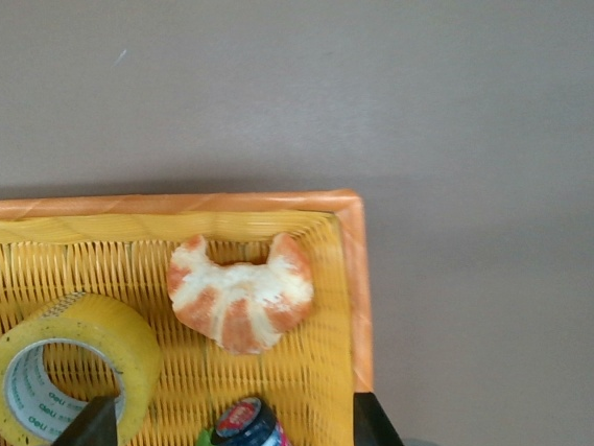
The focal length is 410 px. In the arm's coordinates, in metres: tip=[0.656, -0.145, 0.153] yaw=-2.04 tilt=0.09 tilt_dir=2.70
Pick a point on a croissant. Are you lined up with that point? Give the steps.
Croissant: at (242, 305)
Going straight down, the gripper lands at: (243, 314)
Error right in the picture ~ 0.000 m
Error up in the picture ~ 0.005 m
Picture right, in the arm's axes = (cos(yaw), sin(yaw)) = (cos(-2.04), sin(-2.04)) = (-0.452, -0.892)
Picture up, in the arm's axes = (-sin(yaw), cos(yaw)) = (0.892, -0.452)
Move = error right * picture right + error up * picture up = 0.000 * (-0.452, -0.892) + 0.005 * (0.892, -0.452) = (0.004, -0.002) m
Target = tip + move = (0.656, -0.145) + (0.004, -0.002) = (0.660, -0.147) m
Length of the move = sqrt(0.004**2 + (-0.002)**2) = 0.004 m
Lined up (within 0.02 m)? 0.004 < 0.02, so yes
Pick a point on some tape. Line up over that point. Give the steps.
Tape: at (26, 407)
Going straight down, the gripper lands at: (243, 314)
Error right in the picture ~ -0.158 m
Error up in the picture ~ -0.073 m
Picture right, in the arm's axes = (cos(yaw), sin(yaw)) = (cos(-2.04), sin(-2.04)) = (-0.452, -0.892)
Picture up, in the arm's axes = (-sin(yaw), cos(yaw)) = (0.892, -0.452)
Move = error right * picture right + error up * picture up = -0.158 * (-0.452, -0.892) + (-0.073) * (0.892, -0.452) = (0.006, 0.174) m
Target = tip + move = (0.656, -0.145) + (0.006, 0.174) = (0.662, 0.029) m
Length of the move = sqrt(0.006**2 + 0.174**2) = 0.174 m
Already lined up (within 0.02 m)? 0.174 >= 0.02, so no
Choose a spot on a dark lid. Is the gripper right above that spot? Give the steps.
Dark lid: at (244, 427)
Going straight down, the gripper lands at: (243, 314)
Error right in the picture ~ -0.002 m
Error up in the picture ~ -0.091 m
Picture right, in the arm's axes = (cos(yaw), sin(yaw)) = (cos(-2.04), sin(-2.04)) = (-0.452, -0.892)
Picture up, in the arm's axes = (-sin(yaw), cos(yaw)) = (0.892, -0.452)
Move = error right * picture right + error up * picture up = -0.002 * (-0.452, -0.892) + (-0.091) * (0.892, -0.452) = (-0.080, 0.043) m
Target = tip + move = (0.656, -0.145) + (-0.080, 0.043) = (0.576, -0.102) m
Length of the move = sqrt((-0.080)**2 + 0.043**2) = 0.091 m
Lined up (within 0.02 m)? 0.091 >= 0.02, so no
